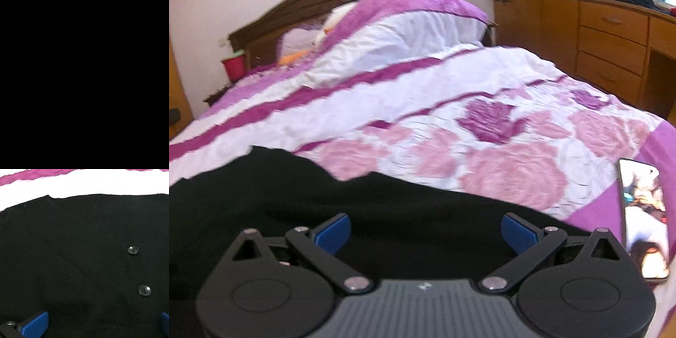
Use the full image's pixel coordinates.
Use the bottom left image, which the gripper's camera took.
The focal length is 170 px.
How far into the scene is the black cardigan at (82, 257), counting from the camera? Roughly 0.16m.
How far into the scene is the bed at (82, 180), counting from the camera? Roughly 0.35m.
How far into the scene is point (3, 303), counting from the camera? Roughly 0.13m.
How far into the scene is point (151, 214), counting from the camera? Roughly 0.22m.
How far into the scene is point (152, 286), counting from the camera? Roughly 0.13m.
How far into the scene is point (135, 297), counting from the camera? Roughly 0.13m.
